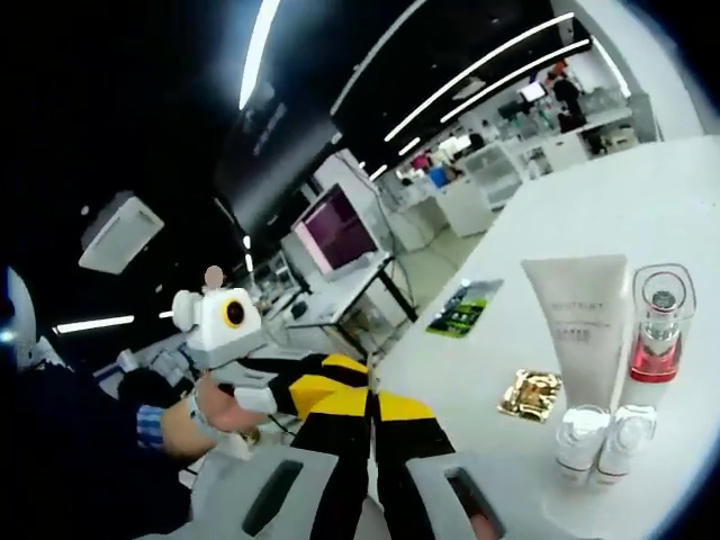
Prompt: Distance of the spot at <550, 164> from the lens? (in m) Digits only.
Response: 1.60

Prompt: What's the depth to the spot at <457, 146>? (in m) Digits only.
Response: 4.14

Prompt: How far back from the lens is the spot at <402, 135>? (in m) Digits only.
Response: 4.50

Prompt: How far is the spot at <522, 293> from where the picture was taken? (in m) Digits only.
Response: 0.36

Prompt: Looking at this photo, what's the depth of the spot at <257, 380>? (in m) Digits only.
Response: 0.15

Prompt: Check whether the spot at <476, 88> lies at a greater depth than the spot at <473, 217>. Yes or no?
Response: yes

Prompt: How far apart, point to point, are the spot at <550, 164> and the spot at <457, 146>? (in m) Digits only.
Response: 3.05

